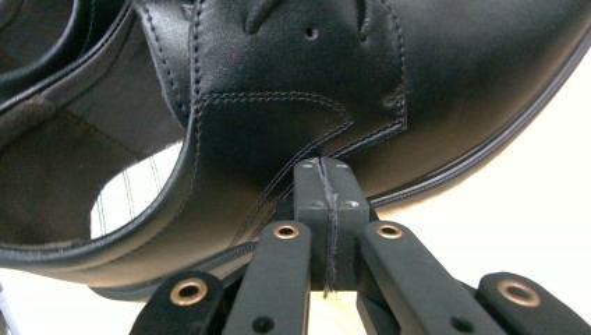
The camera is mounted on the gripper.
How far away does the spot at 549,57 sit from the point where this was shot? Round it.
~5 in
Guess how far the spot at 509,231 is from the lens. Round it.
~5 in
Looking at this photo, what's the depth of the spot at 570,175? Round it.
~5 in
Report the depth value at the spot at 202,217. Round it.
~4 in
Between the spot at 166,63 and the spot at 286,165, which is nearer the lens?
the spot at 166,63
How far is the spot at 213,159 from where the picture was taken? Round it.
~4 in
